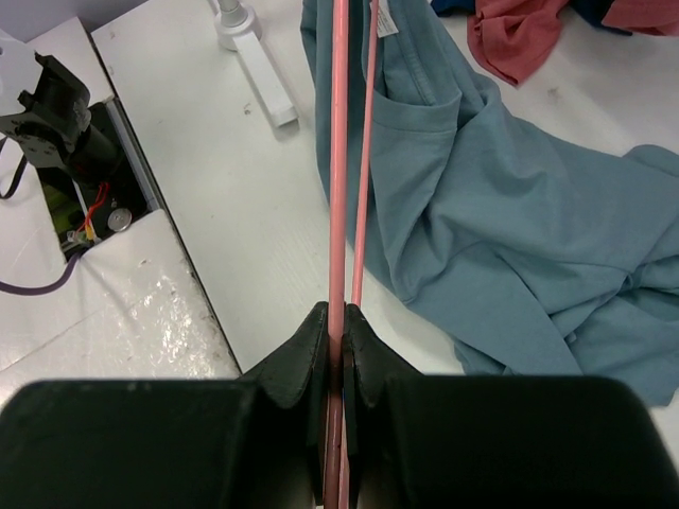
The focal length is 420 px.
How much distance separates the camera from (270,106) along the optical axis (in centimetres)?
49.1

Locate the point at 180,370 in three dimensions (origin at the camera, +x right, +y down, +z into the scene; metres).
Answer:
(-0.156, 0.119, 0.419)

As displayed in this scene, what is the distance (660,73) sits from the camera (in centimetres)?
44.9

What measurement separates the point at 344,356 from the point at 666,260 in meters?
0.367

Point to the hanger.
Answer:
(340, 159)

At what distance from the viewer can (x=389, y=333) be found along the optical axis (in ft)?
1.313

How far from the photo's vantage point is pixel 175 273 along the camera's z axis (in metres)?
0.458

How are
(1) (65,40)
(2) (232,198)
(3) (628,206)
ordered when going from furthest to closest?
(1) (65,40) > (2) (232,198) > (3) (628,206)

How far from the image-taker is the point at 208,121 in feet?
1.724

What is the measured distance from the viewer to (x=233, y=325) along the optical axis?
0.428 meters

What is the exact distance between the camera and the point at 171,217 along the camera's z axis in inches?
19.45

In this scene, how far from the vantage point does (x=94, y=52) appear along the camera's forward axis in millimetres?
598

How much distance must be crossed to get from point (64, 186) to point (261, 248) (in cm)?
28.5

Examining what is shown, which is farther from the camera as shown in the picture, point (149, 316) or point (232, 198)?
point (232, 198)

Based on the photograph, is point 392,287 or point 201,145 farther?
point 201,145

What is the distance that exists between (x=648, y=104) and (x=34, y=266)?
71.4 centimetres

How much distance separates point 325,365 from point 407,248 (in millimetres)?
283

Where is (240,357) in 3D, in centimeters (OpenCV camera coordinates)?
(-9.5, 10.5, 41.5)
